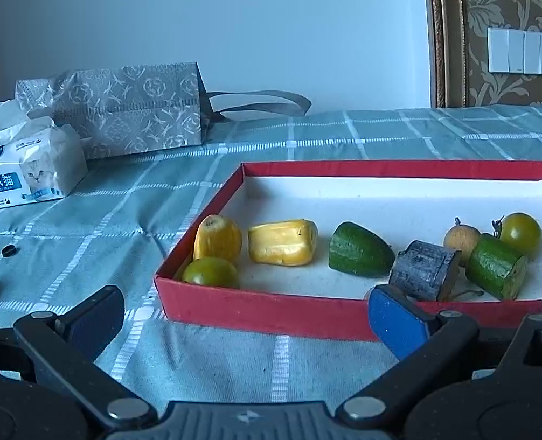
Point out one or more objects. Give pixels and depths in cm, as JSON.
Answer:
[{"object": "tabletop", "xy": [123, 207], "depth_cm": 40.0}, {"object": "red tray", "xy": [252, 312], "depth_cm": 21.7}]

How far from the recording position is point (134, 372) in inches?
8.06

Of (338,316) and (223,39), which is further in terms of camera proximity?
(223,39)

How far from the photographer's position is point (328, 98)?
0.792m

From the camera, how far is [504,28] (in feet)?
2.100

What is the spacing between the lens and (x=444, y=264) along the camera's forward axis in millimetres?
211

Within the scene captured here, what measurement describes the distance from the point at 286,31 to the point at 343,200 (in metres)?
0.516

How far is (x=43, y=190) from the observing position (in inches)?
16.74

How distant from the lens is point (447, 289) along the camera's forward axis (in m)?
0.222

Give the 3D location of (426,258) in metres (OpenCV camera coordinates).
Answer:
(0.089, 0.023, 0.218)

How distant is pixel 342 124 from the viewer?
0.590 meters

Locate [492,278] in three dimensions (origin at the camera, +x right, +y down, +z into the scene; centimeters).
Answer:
(13.5, 3.7, 21.8)

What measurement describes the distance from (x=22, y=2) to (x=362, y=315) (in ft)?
3.168

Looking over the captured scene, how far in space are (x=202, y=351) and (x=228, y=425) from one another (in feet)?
0.553

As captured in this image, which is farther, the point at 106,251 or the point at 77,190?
the point at 77,190

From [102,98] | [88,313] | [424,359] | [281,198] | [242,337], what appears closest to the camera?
[424,359]

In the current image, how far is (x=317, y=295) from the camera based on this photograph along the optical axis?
0.251 metres

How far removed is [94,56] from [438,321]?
0.878m
